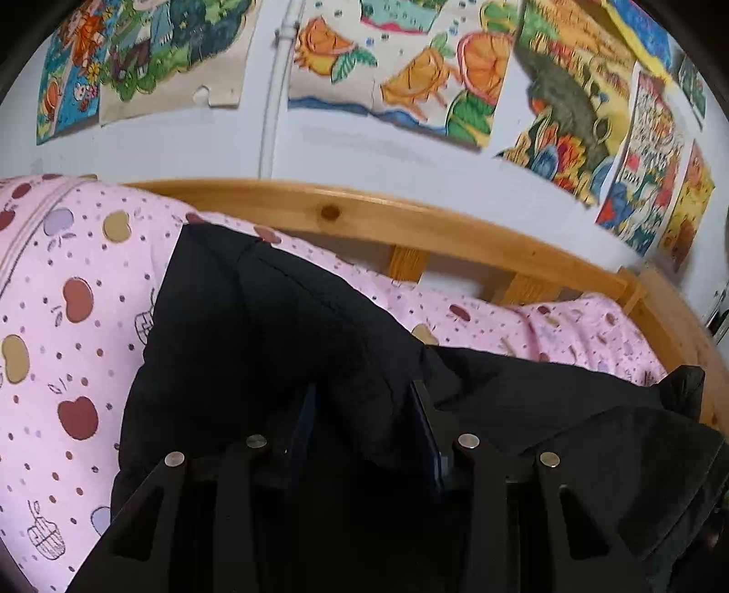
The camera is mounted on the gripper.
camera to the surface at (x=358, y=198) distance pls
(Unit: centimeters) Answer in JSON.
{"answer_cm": 28.9}
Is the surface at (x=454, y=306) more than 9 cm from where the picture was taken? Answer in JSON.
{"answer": true}
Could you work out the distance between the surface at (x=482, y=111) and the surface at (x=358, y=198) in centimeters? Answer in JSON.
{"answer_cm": 20.5}
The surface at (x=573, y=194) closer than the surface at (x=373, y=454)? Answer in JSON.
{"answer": false}
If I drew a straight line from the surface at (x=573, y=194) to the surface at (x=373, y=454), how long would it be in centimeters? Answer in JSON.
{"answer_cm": 48.1}
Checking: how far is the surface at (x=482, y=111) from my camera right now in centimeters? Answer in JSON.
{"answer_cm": 26.1}
